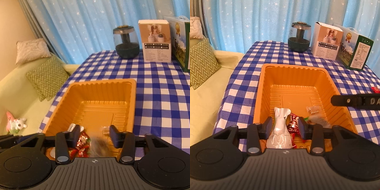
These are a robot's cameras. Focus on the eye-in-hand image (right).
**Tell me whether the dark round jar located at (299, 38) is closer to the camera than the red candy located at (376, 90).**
No

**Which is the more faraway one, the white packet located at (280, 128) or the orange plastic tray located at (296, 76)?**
The orange plastic tray

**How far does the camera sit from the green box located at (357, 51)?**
About 430 mm

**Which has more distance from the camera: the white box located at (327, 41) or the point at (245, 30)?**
The point at (245, 30)

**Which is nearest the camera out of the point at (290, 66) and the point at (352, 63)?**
The point at (290, 66)

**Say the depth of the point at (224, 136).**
About 77 mm

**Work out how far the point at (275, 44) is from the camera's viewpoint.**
About 635 mm

